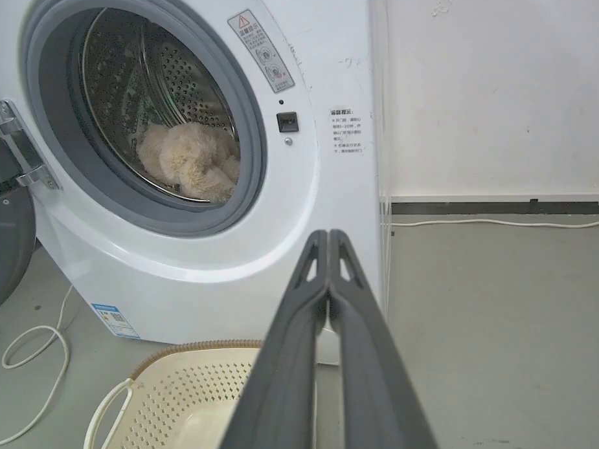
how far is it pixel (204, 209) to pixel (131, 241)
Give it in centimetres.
13.7 cm

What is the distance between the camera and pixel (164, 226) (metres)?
0.511 m

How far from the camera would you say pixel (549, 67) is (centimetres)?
65.7 cm

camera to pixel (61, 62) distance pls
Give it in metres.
0.432 m

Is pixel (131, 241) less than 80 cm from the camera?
Yes

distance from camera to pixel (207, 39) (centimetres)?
32.3 cm

